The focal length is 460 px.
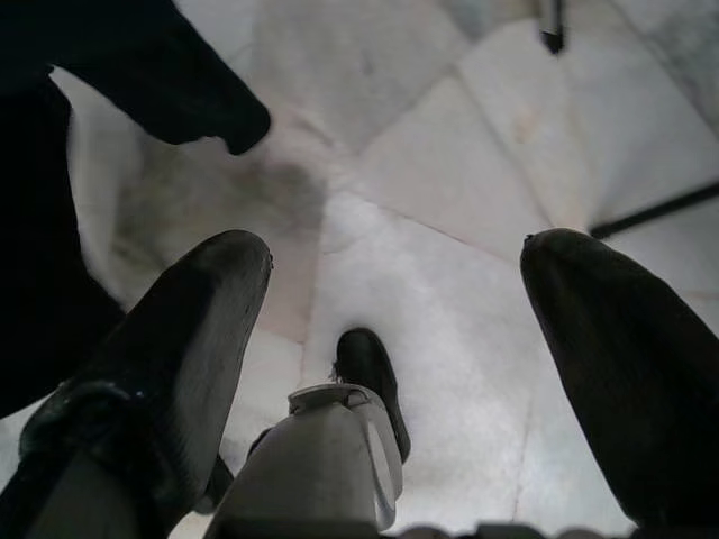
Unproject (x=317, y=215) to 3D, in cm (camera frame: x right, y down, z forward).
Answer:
(-5.7, -6.8, 60.5)

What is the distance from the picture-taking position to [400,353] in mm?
595

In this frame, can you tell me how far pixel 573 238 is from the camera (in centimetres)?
8.8

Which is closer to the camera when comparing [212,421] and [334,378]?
[212,421]

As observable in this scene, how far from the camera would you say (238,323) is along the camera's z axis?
8.3 centimetres

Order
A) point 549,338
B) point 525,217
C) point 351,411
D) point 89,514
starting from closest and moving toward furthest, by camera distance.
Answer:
point 89,514
point 549,338
point 351,411
point 525,217

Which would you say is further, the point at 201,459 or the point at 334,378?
the point at 334,378

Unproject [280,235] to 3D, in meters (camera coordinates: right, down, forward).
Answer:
(-0.108, -0.041, 0.609)

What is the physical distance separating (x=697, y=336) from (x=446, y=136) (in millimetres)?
565

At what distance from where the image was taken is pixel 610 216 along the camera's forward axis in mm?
573

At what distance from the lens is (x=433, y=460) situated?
59.1 centimetres

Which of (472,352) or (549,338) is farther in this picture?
(472,352)

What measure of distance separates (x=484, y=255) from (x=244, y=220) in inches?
12.77

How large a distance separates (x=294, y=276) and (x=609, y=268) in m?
0.547

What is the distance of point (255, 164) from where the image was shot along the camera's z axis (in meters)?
0.616

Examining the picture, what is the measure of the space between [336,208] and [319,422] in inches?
14.69

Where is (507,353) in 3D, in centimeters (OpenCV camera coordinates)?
(19.0, 11.3, 58.3)

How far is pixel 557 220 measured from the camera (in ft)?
1.903

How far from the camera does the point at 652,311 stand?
0.065 meters

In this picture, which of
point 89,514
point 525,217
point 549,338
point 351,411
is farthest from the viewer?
point 525,217

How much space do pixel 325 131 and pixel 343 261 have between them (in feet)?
0.577

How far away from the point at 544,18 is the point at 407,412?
1.787 ft

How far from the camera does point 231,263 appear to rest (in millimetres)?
82
